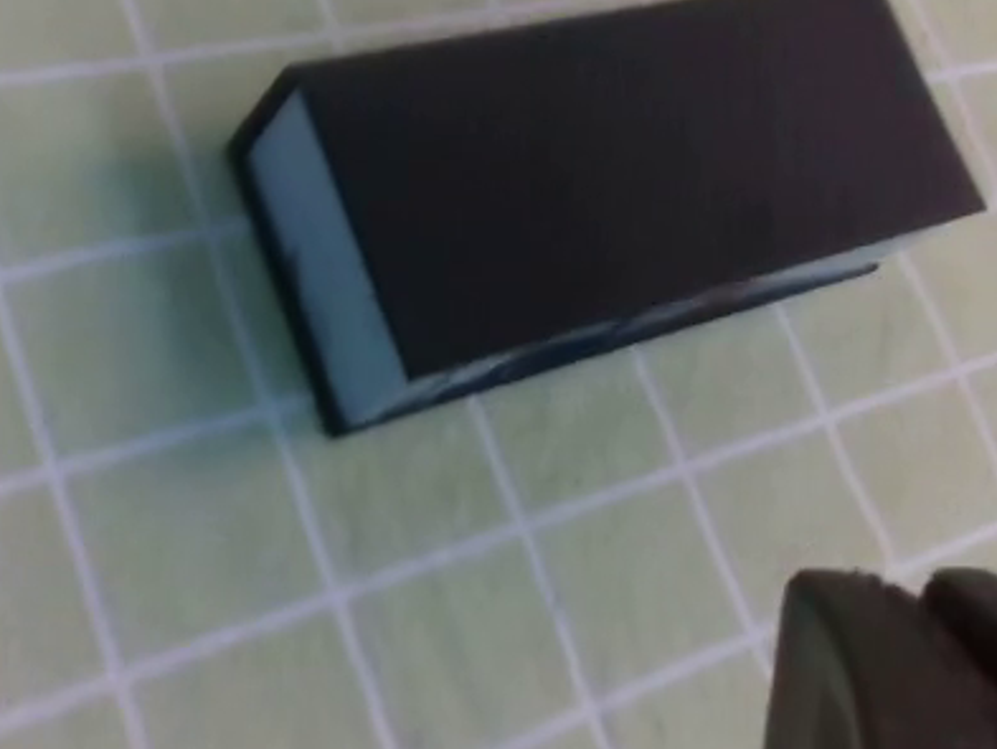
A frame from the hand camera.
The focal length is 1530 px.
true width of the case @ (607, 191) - 7 cm.
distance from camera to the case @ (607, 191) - 32 cm.
